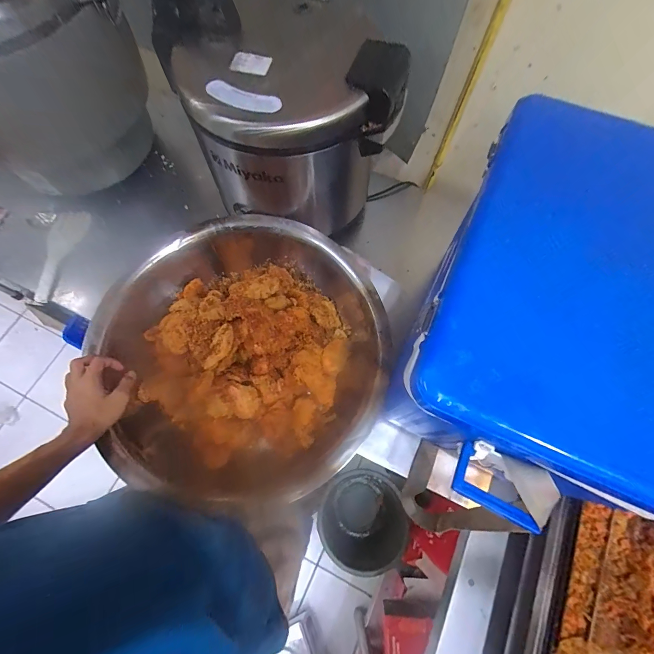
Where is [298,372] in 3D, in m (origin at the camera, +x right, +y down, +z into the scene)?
(-0.059, 0.093, 0.671)

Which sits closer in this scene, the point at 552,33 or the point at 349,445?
the point at 349,445

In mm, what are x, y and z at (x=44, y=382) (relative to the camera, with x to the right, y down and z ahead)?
(-1403, 276, 1636)

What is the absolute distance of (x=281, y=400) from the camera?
0.66m

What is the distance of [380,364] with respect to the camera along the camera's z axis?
60.1 cm

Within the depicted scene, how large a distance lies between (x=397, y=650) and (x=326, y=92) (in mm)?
1563

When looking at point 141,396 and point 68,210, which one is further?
point 68,210

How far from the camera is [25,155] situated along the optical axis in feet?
2.49

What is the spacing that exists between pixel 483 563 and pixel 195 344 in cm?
76.9

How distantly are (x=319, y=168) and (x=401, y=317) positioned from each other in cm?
37.9

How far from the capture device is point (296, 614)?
1.27 metres

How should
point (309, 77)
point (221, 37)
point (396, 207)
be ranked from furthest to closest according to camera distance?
point (396, 207)
point (309, 77)
point (221, 37)

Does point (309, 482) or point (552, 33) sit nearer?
point (309, 482)

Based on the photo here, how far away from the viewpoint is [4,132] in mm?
737

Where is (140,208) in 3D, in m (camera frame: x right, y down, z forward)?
(-0.523, -0.331, 0.924)

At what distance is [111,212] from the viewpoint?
90.5 centimetres

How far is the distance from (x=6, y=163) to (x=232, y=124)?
60.9 centimetres

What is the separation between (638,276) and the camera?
0.44 m

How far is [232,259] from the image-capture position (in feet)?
2.48

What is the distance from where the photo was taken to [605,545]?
52.9cm

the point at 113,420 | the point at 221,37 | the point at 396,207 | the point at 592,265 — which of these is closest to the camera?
the point at 592,265

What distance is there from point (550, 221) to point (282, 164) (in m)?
0.43

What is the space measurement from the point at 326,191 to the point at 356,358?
0.36 metres
